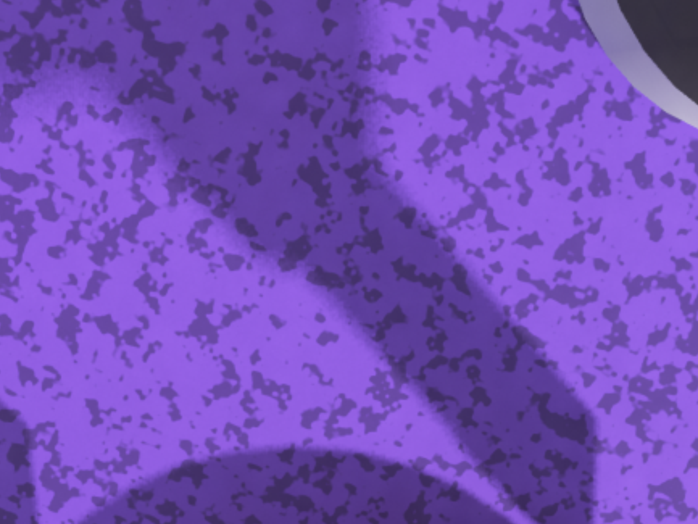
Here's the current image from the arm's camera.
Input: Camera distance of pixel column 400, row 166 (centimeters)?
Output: 12.1 cm
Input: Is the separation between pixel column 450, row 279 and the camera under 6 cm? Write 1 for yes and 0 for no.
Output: 0
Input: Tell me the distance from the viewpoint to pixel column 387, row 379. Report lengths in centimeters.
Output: 12.7 cm
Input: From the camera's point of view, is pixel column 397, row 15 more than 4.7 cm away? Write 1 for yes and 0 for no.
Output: 1
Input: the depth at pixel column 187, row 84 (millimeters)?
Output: 119 mm
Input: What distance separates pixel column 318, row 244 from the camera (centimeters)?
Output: 12.3 cm
